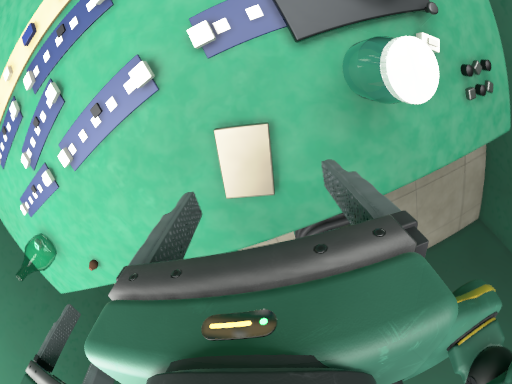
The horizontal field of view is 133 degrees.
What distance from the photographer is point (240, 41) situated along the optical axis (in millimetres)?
281

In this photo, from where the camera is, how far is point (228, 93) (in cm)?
32.4

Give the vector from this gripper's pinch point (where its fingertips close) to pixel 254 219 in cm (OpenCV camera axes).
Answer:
(-0.6, 5.7, 25.1)

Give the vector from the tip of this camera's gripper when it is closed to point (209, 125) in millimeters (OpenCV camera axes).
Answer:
(-80, -108, 165)

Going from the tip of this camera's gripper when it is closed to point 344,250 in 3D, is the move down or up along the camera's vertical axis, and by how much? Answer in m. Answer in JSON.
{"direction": "down", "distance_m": 0.020}

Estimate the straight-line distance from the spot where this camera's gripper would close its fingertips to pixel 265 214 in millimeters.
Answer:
249

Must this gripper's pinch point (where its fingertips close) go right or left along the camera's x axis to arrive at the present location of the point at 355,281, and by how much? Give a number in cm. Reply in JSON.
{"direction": "right", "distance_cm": 2.3}

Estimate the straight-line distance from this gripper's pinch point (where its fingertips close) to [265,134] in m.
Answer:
0.181

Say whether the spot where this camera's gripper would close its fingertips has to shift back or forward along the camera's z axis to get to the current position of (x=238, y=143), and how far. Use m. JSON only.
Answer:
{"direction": "forward", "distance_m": 0.166}

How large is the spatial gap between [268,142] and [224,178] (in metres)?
0.100

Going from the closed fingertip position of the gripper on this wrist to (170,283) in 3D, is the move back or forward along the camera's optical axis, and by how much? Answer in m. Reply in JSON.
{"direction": "back", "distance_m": 0.118}

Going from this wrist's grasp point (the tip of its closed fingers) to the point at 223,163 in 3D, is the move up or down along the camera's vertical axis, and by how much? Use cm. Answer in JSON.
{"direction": "up", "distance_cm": 4.6}

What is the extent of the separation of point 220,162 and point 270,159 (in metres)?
0.084

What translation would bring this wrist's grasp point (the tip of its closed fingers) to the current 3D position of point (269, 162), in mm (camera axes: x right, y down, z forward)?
(20, -47, 180)

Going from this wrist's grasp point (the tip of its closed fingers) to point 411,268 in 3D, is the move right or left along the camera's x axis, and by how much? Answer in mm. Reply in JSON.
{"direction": "right", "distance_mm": 38}

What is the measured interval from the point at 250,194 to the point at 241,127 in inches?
4.78

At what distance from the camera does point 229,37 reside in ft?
0.911

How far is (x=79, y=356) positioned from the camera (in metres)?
1.062

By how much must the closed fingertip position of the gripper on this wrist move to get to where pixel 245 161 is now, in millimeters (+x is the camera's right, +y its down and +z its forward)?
(-20, -48, 181)

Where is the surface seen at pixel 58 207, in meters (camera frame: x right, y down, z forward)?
(-0.568, 0.045, 0.455)
